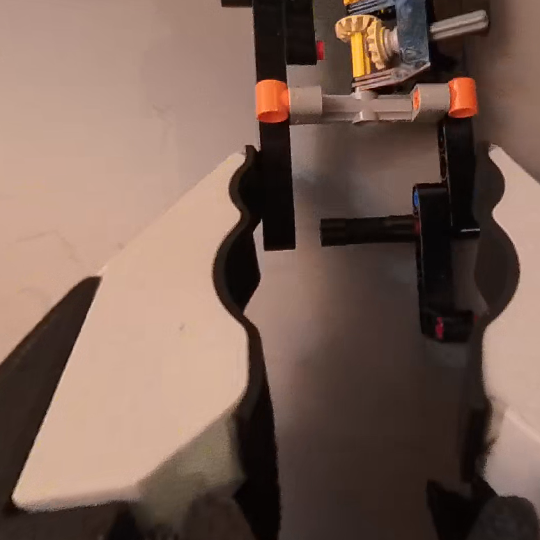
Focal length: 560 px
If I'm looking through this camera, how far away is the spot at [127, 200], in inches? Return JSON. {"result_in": 7.0}
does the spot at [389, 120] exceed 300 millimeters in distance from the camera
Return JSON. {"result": false}
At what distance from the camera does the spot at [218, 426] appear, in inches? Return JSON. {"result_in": 2.9}
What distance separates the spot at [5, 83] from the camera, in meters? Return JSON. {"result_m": 0.191}
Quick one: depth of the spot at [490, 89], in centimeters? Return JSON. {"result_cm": 15.2}
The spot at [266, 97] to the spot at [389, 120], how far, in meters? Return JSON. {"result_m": 0.032}
